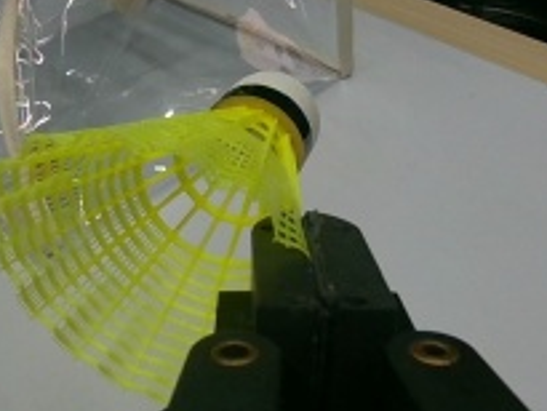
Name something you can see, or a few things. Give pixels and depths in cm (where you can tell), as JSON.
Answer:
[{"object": "yellow mesh", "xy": [292, 228]}, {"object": "shuttlecock", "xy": [148, 241], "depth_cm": 13.4}]

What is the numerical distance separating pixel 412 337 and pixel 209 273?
7.7 centimetres

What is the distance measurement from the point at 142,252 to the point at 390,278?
0.596 ft

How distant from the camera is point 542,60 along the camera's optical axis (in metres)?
0.485

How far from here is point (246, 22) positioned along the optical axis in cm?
45.8

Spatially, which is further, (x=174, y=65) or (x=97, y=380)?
(x=174, y=65)

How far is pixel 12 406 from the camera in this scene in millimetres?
234

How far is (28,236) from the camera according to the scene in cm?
10.3

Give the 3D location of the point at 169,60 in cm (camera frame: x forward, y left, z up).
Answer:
(43.0, 7.7, 10.7)

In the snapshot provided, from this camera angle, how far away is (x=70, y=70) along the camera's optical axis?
0.382 meters

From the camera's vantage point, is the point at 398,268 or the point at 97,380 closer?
the point at 97,380

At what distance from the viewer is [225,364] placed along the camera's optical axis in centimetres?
6.8

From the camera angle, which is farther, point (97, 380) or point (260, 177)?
point (97, 380)

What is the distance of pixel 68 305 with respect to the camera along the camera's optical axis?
109mm

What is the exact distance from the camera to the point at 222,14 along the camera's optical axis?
0.468 meters

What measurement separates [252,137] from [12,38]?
25.3 centimetres

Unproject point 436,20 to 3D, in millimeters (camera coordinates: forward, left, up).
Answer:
(529, -145, 165)

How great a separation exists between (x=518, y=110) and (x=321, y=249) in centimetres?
34.4
